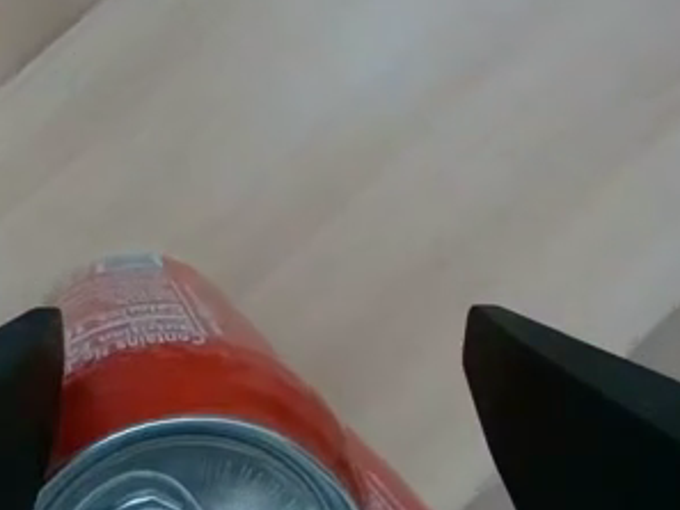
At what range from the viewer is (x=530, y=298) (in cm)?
25.7

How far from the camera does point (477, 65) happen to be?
24.0cm

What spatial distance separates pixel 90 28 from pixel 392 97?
9.4 cm

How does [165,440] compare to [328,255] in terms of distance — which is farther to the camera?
[328,255]

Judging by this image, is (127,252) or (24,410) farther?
(127,252)

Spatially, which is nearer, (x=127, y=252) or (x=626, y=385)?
(x=626, y=385)

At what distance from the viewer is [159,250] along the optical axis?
8.50 inches

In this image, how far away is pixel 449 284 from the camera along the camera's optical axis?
0.247 meters

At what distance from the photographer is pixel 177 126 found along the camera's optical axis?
0.213 metres

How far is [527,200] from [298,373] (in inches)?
3.64

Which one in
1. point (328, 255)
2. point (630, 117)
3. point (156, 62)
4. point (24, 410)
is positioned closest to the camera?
point (24, 410)

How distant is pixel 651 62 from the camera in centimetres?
26.0

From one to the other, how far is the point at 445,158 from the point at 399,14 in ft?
0.154

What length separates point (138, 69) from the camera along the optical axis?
0.207m

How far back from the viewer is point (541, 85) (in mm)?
248

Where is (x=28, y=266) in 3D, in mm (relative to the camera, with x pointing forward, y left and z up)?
(205, 91, -4)

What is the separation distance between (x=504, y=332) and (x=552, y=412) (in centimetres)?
1.3

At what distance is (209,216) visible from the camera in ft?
0.720

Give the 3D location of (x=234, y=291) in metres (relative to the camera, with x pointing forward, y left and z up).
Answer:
(0.225, 0.033, -0.011)

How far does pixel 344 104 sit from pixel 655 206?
11.3cm

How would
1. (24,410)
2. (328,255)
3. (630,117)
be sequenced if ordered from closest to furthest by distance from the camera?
(24,410)
(328,255)
(630,117)

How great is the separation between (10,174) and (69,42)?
42 mm

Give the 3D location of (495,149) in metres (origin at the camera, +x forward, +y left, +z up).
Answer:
(0.246, -0.048, 0.034)
